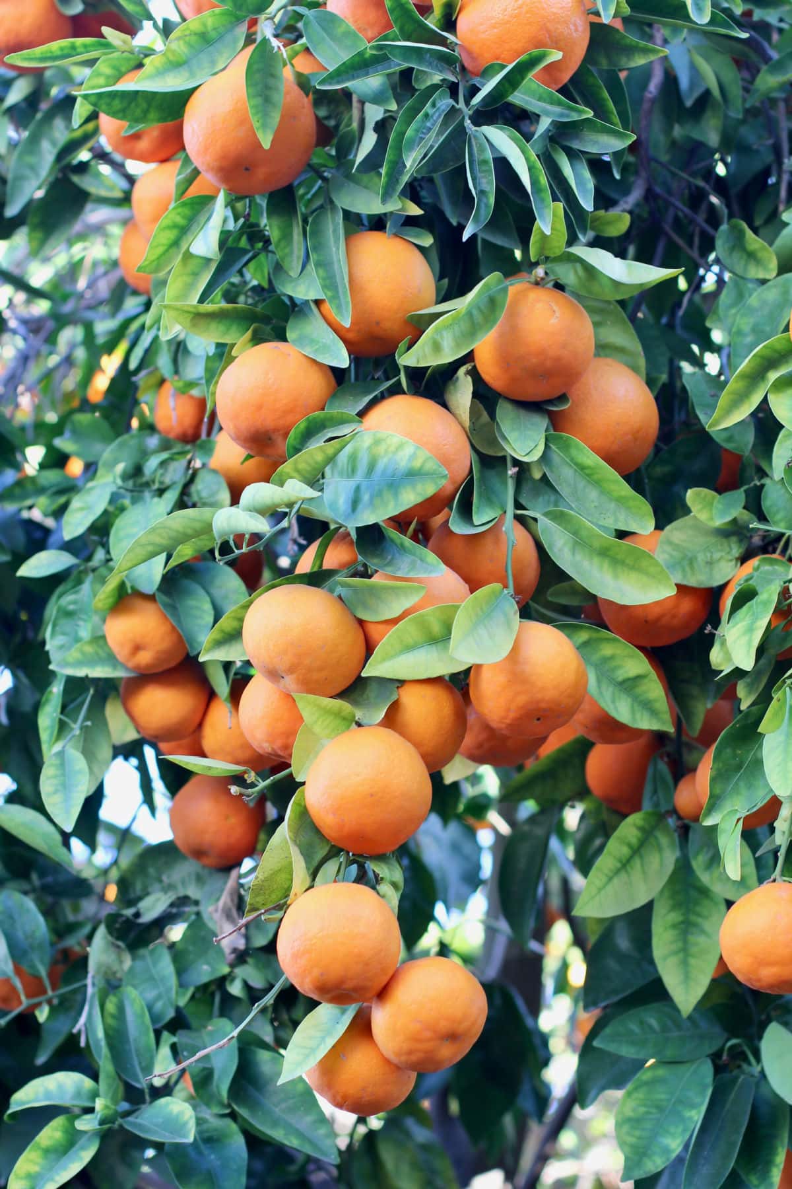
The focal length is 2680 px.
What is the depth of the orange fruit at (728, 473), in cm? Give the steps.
Edge pixels: (729, 450), (722, 493)
True size ≈ 2.9 cm
Size in the image = √((729 - 722)² + (493 - 450)²) = 44 px
Distance = focal length × true size / size in the image = 2680 × 2.9 / 44 = 176.6 cm
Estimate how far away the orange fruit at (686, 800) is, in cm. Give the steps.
Edge pixels: (684, 775), (695, 822)
True size ≈ 3.0 cm
Size in the image = √((695 - 684)² + (822 - 775)²) = 48 px
Distance = focal length × true size / size in the image = 2680 × 3.0 / 48 = 167.5 cm
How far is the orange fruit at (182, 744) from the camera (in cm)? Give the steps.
Edge pixels: (159, 751), (200, 736)
True size ≈ 2.9 cm
Size in the image = √((200 - 159)² + (751 - 736)²) = 44 px
Distance = focal length × true size / size in the image = 2680 × 2.9 / 44 = 176.6 cm
